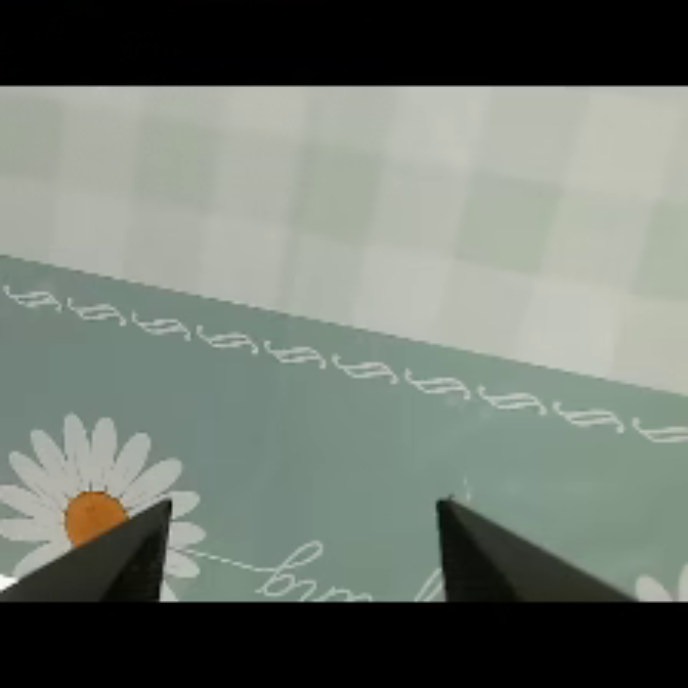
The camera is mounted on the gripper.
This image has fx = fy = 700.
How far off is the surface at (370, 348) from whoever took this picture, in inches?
13.6 in

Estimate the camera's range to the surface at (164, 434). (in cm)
37.5 cm

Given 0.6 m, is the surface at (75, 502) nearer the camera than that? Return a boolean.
true

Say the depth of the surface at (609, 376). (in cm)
32.6 cm

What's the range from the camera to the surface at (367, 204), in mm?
331 mm

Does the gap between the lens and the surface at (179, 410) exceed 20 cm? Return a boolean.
true

